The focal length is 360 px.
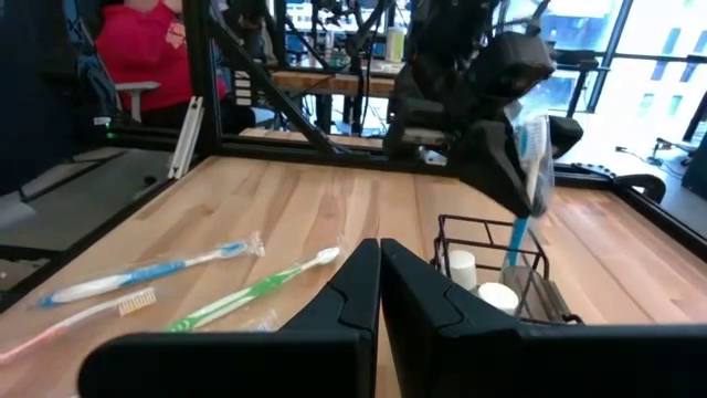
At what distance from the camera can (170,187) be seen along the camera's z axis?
53.3 cm

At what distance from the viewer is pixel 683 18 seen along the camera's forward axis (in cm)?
350.0

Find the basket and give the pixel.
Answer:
[464,226]

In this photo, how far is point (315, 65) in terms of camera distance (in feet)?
5.51

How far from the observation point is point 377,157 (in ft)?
2.12

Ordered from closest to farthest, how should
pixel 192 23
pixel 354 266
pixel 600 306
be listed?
1. pixel 354 266
2. pixel 600 306
3. pixel 192 23

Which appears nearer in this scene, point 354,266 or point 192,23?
point 354,266

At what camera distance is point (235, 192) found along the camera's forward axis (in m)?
0.53

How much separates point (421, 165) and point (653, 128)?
4332 millimetres

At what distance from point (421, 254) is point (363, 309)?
36.7 centimetres

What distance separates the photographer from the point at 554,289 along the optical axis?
0.23 metres

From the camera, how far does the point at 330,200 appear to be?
525 millimetres

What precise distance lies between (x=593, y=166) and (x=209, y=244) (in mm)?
674

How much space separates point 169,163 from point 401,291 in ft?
2.04

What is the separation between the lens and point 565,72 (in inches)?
151.11

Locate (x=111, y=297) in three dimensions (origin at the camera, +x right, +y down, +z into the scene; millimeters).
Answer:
(-221, 93, 327)

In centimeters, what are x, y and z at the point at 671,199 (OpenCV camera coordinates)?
(225.9, 2.3, 251.7)

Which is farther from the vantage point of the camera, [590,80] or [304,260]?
[590,80]
